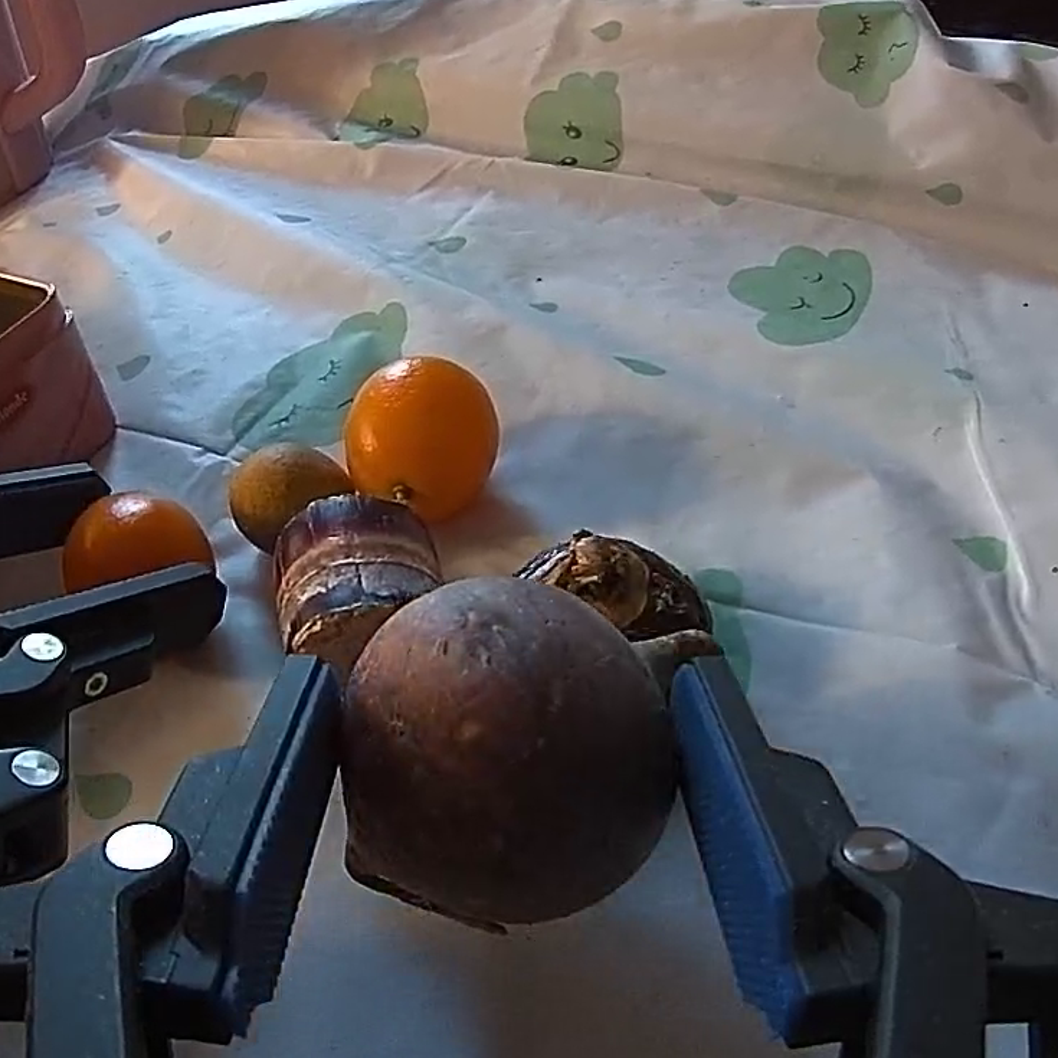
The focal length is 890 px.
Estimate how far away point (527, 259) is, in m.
0.292
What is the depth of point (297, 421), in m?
0.238
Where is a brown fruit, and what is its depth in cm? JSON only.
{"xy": [508, 765], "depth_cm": 9.7}
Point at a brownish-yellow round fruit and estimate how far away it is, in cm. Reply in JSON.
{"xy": [269, 485], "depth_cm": 19.0}
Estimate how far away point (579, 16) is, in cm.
35.2
